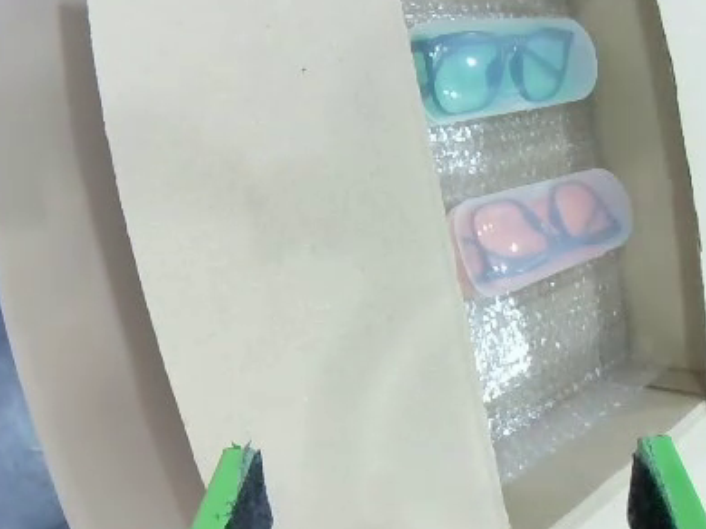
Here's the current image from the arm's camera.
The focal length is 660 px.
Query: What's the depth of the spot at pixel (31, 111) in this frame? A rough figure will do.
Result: The camera is 28cm from the spot at pixel (31, 111).
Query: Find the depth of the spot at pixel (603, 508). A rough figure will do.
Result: Around 32cm.
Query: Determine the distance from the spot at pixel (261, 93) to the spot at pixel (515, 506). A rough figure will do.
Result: 25cm or so.
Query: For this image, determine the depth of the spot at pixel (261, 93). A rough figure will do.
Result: Roughly 25cm.
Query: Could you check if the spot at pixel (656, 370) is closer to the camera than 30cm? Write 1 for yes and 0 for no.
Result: 0
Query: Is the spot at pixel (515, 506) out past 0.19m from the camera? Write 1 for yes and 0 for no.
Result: 1
